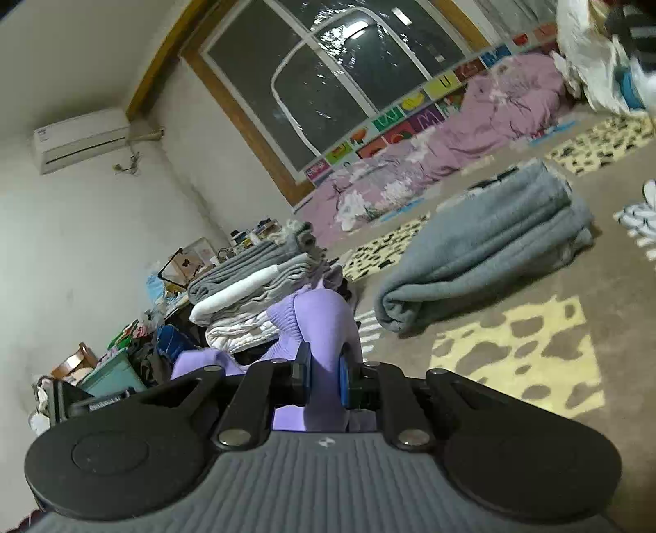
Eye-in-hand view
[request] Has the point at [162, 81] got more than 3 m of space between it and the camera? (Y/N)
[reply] N
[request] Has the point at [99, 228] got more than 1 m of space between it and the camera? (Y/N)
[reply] Y
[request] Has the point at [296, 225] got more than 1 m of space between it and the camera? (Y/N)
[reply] N
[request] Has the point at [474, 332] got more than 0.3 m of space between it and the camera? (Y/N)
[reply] N
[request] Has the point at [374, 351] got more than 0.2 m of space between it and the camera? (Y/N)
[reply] Y
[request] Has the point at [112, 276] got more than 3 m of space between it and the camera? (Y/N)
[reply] N
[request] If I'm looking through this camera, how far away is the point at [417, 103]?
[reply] roughly 1.29 m
